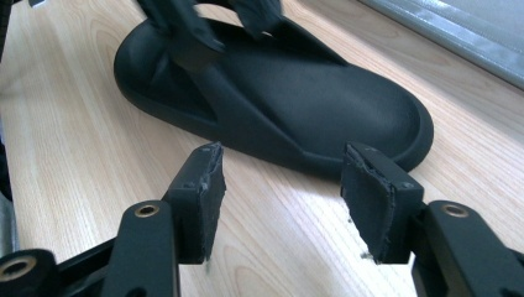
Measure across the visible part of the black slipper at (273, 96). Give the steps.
True size ≈ 10.1 cm
Edges: (252, 155), (300, 27)
Apparent size = sqrt((300 - 252)^2 + (155 - 27)^2) = 137 px
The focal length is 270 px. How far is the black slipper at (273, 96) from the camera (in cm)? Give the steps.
Distance = focal length * true size / apparent size = 270 * 10.1 / 137 = 19.9 cm
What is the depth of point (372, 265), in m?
0.155
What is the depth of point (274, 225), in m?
0.175
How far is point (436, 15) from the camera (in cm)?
24.0
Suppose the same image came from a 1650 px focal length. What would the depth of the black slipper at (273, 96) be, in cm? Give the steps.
Distance = focal length * true size / apparent size = 1650 * 10.1 / 137 = 121.6 cm
